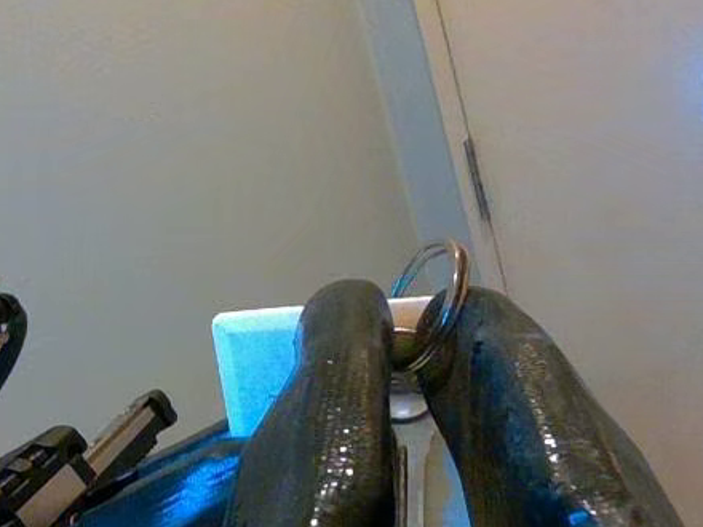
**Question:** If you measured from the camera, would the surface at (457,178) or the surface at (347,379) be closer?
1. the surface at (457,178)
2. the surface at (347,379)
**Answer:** 2. the surface at (347,379)

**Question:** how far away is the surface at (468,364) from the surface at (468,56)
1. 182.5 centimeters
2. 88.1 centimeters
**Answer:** 2. 88.1 centimeters

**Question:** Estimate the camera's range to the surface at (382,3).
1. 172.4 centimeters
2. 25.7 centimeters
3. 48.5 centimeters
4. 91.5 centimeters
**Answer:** 4. 91.5 centimeters

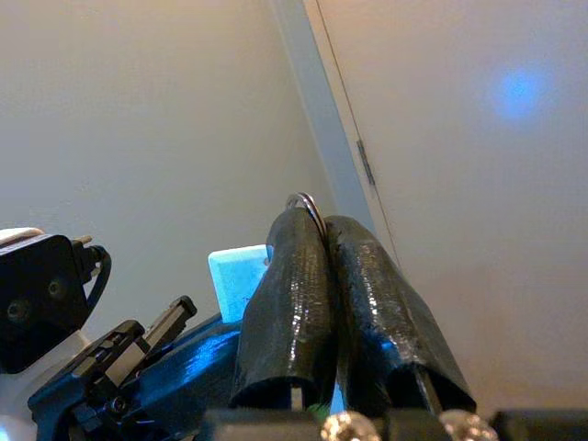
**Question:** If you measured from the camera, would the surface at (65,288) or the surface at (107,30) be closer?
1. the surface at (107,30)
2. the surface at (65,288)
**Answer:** 2. the surface at (65,288)

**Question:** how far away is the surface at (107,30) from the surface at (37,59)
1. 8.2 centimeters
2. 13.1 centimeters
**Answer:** 2. 13.1 centimeters

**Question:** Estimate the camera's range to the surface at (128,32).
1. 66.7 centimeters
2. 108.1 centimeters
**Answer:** 1. 66.7 centimeters

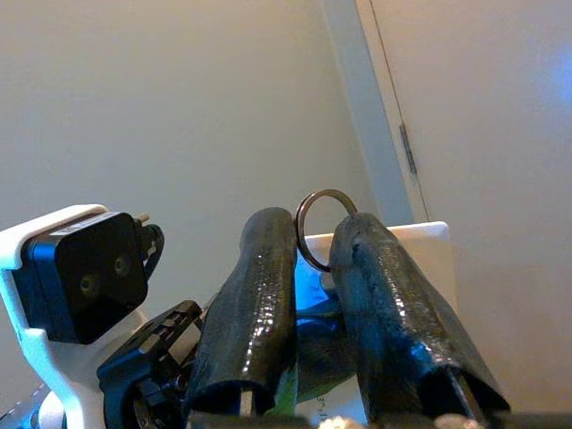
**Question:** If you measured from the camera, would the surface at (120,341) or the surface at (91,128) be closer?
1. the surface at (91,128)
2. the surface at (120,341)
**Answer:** 2. the surface at (120,341)

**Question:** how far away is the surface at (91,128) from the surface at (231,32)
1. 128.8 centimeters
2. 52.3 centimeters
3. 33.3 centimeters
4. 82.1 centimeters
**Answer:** 3. 33.3 centimeters

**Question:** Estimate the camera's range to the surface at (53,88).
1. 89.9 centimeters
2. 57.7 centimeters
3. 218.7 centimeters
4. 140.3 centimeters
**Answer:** 2. 57.7 centimeters

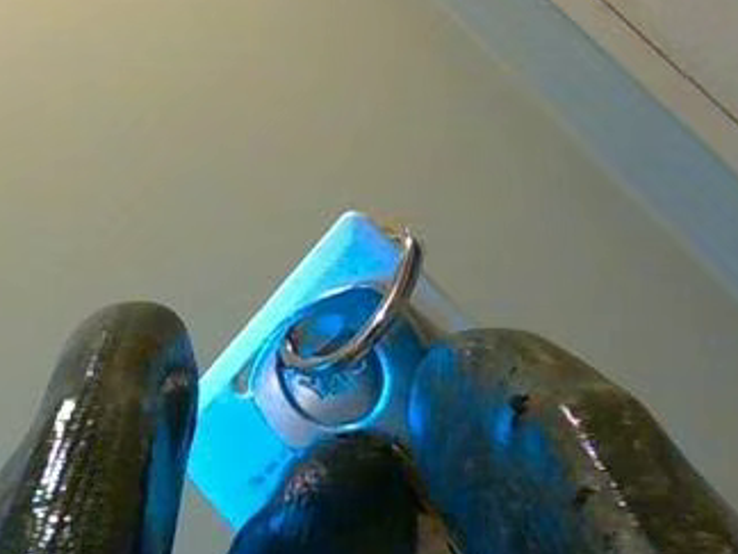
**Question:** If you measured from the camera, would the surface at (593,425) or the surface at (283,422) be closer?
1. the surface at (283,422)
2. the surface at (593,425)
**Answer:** 2. the surface at (593,425)

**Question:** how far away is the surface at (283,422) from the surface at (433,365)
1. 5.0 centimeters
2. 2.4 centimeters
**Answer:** 2. 2.4 centimeters

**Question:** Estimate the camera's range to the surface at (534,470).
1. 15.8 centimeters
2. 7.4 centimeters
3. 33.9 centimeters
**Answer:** 2. 7.4 centimeters

